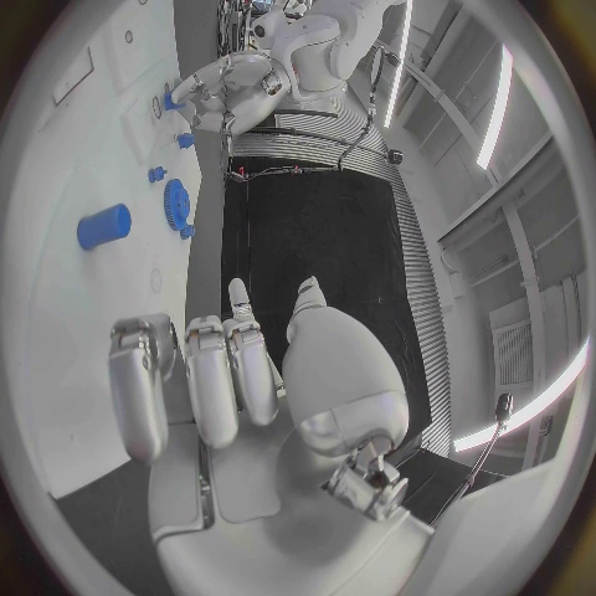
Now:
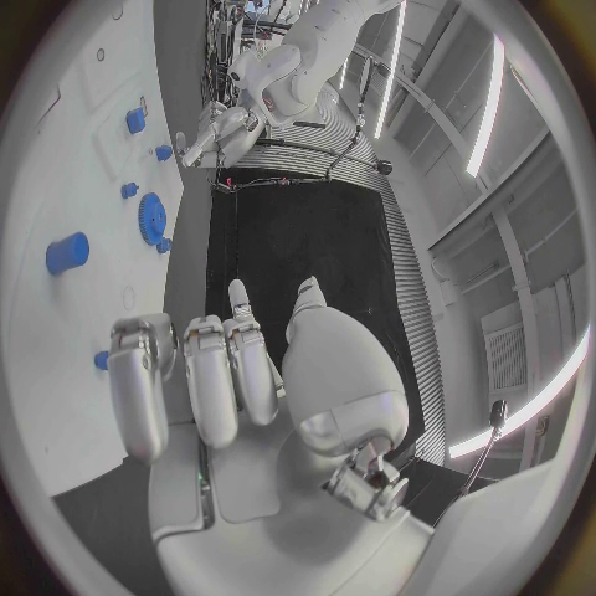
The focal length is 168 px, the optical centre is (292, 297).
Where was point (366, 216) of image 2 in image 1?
[377, 206]
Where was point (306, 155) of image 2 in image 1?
[316, 144]
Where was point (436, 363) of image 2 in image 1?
[444, 355]
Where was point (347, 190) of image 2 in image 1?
[357, 180]
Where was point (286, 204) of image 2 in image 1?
[297, 193]
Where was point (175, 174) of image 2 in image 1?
[195, 162]
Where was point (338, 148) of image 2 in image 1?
[349, 136]
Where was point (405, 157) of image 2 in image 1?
[415, 146]
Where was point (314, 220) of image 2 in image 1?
[326, 209]
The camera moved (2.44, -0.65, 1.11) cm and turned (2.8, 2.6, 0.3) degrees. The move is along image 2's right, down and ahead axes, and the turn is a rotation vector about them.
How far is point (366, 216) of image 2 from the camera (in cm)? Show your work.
Match in image 1: (377, 206)
Lens distortion: too large to triangulate
Depth ≈ 116.7 cm
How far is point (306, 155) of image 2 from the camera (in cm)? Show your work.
Match in image 1: (316, 144)
Lens distortion: too large to triangulate
Depth ≈ 110.4 cm
